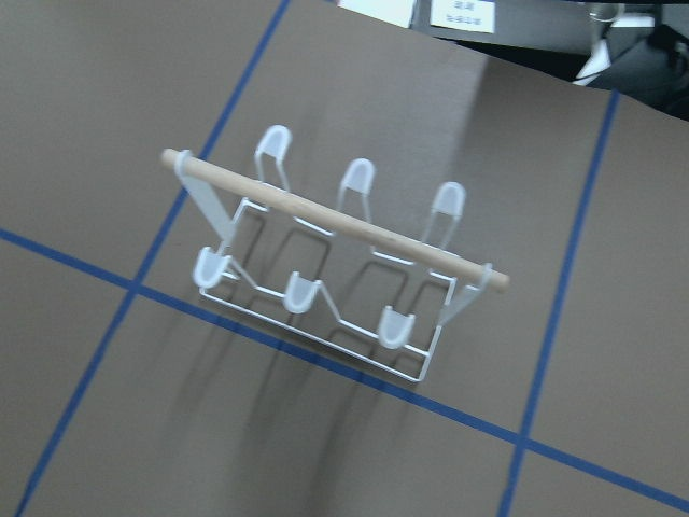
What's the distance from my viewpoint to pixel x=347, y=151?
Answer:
~21.4 in.
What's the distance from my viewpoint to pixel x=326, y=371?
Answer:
~18.8 in.
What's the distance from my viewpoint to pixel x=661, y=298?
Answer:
~19.7 in.
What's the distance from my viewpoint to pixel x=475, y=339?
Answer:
~19.2 in.
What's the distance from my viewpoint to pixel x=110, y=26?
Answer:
~23.1 in.
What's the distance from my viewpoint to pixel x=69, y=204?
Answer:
~20.5 in.
